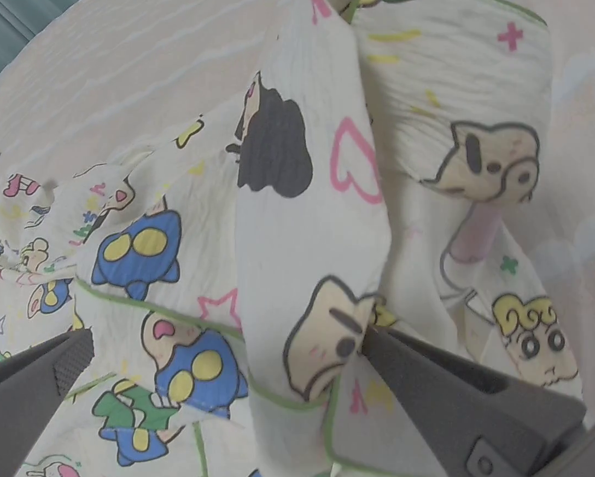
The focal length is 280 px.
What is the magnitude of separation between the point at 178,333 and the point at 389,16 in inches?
5.59

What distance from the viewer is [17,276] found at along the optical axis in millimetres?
151

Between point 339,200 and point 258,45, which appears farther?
point 258,45

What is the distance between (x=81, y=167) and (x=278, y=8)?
9.23 inches

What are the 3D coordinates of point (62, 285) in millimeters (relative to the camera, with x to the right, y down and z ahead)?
(-160, 40, 155)

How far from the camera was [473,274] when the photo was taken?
0.11m

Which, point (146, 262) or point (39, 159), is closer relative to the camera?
point (146, 262)

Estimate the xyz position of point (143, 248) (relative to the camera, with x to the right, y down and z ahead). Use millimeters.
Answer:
(-65, 6, 109)

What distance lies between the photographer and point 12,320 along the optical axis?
161mm

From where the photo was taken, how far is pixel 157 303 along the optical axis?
11.5cm

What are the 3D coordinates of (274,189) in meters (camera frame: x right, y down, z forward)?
(-0.007, -0.016, 0.094)

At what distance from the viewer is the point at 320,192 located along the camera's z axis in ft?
0.27

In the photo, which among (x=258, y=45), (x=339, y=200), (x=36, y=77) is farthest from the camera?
(x=36, y=77)

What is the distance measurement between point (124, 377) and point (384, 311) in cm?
11.6

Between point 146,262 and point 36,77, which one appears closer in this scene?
point 146,262

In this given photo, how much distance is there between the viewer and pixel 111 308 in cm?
10.9

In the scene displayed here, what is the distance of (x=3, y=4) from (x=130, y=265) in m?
1.73

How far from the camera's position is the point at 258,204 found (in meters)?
0.10

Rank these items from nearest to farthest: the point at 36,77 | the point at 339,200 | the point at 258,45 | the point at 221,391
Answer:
1. the point at 339,200
2. the point at 221,391
3. the point at 258,45
4. the point at 36,77

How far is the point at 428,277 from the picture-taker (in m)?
0.11

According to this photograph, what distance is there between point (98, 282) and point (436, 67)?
153 millimetres

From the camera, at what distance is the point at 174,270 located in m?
0.12
